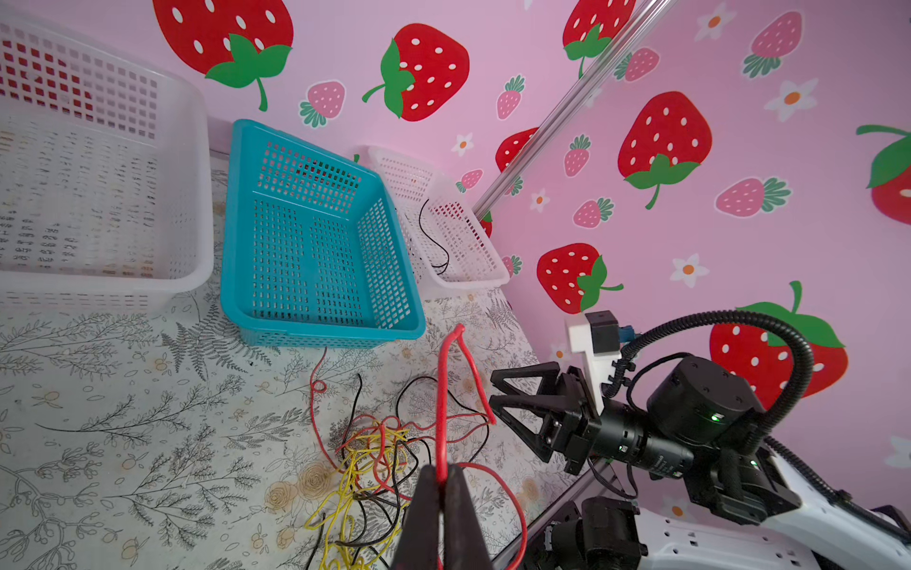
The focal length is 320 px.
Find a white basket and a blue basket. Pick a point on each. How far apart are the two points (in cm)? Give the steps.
White basket: pixel (106, 176), depth ≈ 42.1 cm
Blue basket: pixel (318, 278), depth ≈ 54.2 cm
Difference across the image ≈ 26.1 cm
Depth difference = 54.2 - 42.1 = 12.1 cm
Straight-line distance = √(difference across the image² + depth difference²) = √(26.1² + 12.1²) = 28.8 cm
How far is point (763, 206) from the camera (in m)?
0.571
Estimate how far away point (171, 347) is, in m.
0.370
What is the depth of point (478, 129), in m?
0.793
